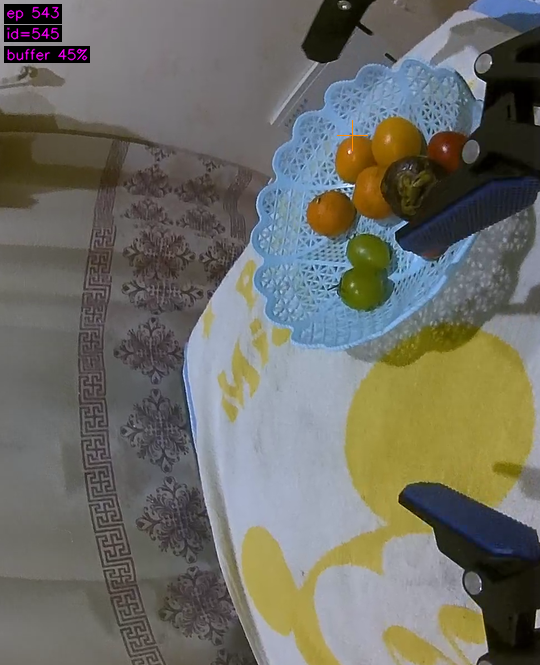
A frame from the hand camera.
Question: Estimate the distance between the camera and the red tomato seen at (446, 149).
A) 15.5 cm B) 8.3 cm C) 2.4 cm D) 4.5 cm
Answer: A

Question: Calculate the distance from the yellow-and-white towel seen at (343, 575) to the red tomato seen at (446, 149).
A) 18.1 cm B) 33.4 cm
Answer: B

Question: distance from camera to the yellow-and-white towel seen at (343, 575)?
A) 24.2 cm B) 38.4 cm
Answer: A

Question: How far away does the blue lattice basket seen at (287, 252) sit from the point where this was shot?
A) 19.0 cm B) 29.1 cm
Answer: B

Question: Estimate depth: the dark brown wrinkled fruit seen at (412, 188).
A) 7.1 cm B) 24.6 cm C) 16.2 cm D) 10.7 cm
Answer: C

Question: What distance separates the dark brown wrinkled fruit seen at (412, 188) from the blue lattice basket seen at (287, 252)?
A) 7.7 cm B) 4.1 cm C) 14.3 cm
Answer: C

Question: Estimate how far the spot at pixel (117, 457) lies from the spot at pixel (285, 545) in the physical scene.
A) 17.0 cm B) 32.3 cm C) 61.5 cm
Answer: B

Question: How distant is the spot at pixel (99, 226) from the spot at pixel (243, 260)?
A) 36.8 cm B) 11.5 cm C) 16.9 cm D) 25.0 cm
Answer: A

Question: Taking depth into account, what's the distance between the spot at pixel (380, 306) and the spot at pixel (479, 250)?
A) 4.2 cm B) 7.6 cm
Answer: B

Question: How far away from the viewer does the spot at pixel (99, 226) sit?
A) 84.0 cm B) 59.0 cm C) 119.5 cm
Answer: B

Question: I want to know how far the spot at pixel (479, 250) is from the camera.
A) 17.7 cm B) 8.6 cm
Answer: A

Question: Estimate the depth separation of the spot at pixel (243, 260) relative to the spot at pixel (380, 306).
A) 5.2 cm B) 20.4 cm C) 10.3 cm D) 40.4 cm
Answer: B

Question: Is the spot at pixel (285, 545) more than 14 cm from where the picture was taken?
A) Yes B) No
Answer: A

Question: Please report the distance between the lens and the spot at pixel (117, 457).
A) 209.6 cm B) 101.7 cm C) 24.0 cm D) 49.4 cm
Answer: D

